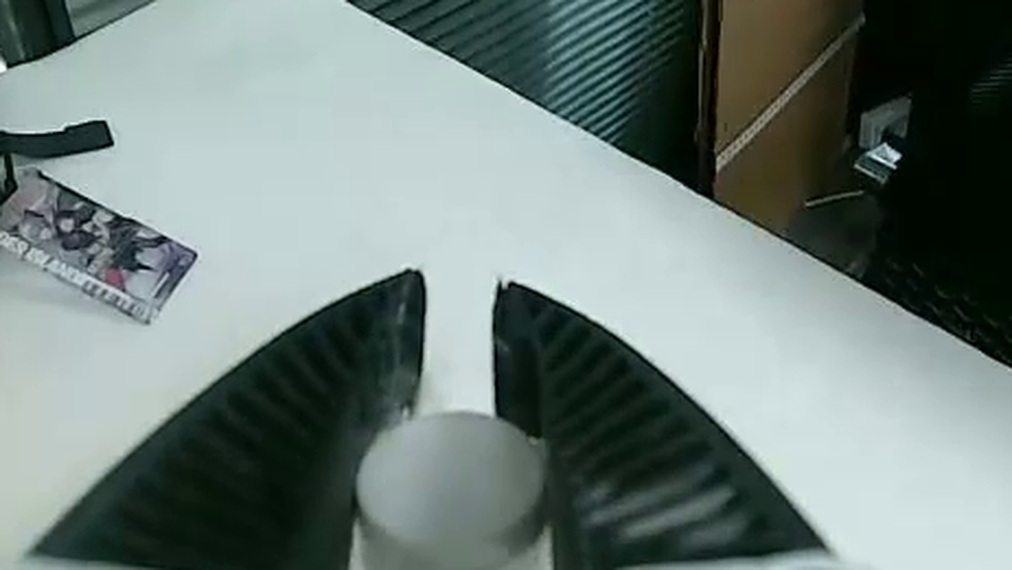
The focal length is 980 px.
> Tapping the small printed card near <51, 226> on its left edge sends it which way, toward the centre or away from the centre of the image?
Toward the centre
> If I push the small printed card near <51, 226> from its left side, will it move away from the centre or toward the centre of the photo?
Toward the centre
